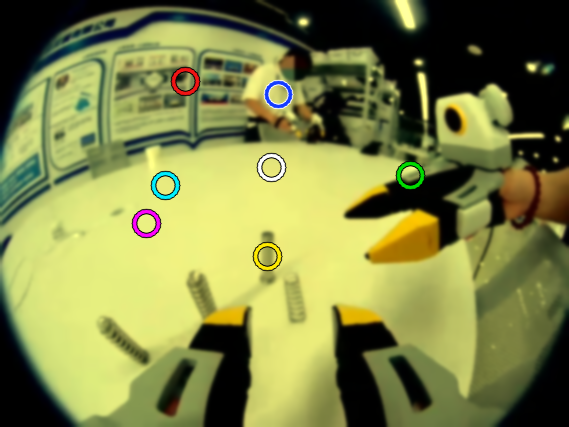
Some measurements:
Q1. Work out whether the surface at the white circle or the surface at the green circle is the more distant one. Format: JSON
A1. {"result": "surface at the white circle"}

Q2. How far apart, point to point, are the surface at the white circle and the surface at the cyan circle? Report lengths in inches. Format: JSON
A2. {"result_in": 13.5}

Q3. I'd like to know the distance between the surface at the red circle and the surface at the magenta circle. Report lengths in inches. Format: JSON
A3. {"result_in": 82.8}

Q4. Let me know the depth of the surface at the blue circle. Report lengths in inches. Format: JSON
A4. {"result_in": 48.4}

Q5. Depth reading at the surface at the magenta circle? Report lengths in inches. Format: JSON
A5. {"result_in": 10.4}

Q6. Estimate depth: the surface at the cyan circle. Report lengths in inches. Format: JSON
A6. {"result_in": 16.9}

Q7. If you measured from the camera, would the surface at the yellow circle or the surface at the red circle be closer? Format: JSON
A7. {"result": "surface at the yellow circle"}

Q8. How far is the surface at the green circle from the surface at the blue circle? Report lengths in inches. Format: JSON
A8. {"result_in": 55.7}

